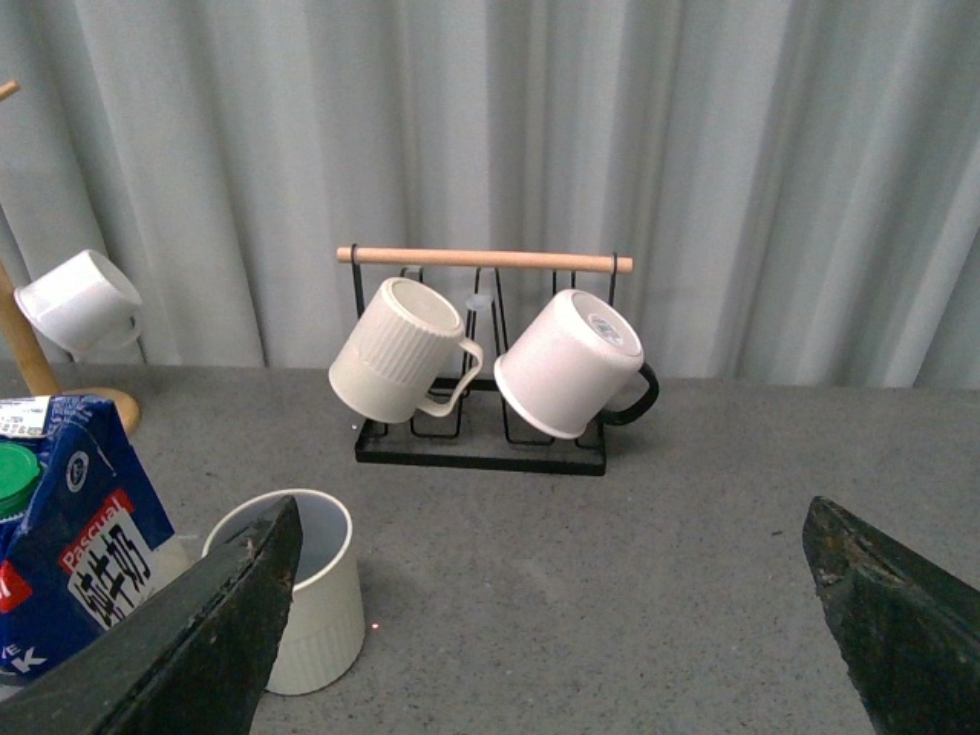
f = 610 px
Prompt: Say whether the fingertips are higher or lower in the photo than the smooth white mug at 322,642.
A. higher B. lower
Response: A

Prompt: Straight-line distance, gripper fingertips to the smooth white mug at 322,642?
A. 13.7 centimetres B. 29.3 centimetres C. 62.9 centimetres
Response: B

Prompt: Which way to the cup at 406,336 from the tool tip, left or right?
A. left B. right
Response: A

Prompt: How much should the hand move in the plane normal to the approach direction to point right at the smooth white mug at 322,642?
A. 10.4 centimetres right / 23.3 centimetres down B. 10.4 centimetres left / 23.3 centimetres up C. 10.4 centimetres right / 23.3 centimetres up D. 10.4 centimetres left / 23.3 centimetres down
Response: D

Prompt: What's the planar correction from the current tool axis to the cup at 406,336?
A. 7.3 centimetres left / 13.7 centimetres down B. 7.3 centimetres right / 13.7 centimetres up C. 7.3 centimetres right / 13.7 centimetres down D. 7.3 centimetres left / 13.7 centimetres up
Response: A

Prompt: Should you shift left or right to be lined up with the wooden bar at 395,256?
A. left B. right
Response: A

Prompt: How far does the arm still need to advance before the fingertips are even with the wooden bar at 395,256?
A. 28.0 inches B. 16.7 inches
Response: B

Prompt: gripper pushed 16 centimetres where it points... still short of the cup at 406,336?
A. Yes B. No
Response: A

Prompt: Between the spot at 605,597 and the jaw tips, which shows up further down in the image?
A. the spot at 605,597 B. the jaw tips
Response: A

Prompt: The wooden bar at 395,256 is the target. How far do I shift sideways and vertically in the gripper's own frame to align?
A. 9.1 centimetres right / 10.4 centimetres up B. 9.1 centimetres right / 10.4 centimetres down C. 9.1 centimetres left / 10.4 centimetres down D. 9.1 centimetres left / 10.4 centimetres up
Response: C

